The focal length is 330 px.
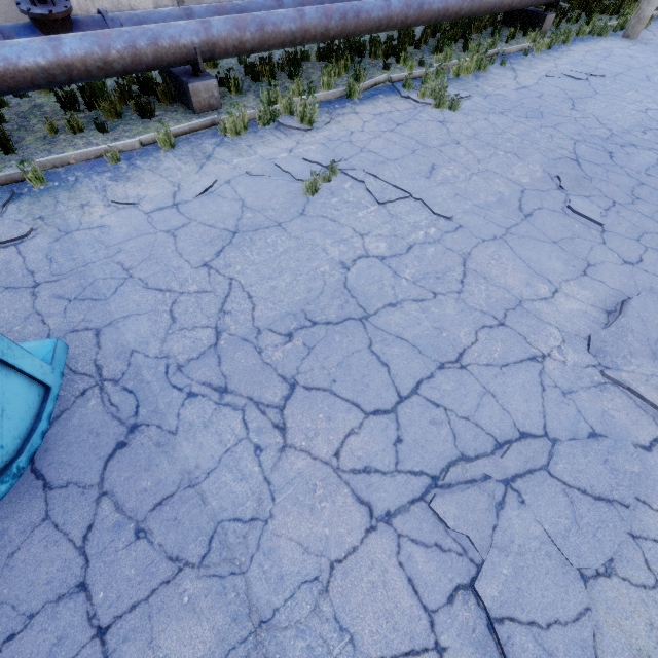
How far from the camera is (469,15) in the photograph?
9.03 m

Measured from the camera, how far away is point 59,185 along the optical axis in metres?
4.87

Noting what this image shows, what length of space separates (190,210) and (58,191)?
2000 mm

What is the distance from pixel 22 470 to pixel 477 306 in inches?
176

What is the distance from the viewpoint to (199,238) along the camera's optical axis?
171 inches

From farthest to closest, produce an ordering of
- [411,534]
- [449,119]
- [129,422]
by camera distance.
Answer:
[449,119] → [129,422] → [411,534]

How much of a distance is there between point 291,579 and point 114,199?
5088 mm

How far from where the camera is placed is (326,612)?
2193 millimetres

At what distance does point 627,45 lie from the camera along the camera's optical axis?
11047 mm

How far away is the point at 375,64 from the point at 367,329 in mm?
8756

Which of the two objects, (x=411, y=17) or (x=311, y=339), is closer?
(x=311, y=339)

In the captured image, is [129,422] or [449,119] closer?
[129,422]

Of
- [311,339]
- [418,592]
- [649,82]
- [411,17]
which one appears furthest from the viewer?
[649,82]

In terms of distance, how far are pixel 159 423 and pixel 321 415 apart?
4.64 ft

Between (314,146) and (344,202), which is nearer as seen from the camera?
(344,202)

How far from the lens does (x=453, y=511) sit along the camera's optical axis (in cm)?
252

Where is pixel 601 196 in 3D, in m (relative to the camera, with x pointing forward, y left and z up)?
(5.40, -4.48, 2.17)

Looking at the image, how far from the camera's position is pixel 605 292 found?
13.4 feet

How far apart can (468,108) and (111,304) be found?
317 inches

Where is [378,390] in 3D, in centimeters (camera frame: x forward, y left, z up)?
(317, -48, -59)

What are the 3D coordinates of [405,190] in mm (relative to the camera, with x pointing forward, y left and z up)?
(5164, -1202, 2171)

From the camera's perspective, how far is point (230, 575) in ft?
7.50

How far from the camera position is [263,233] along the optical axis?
175 inches
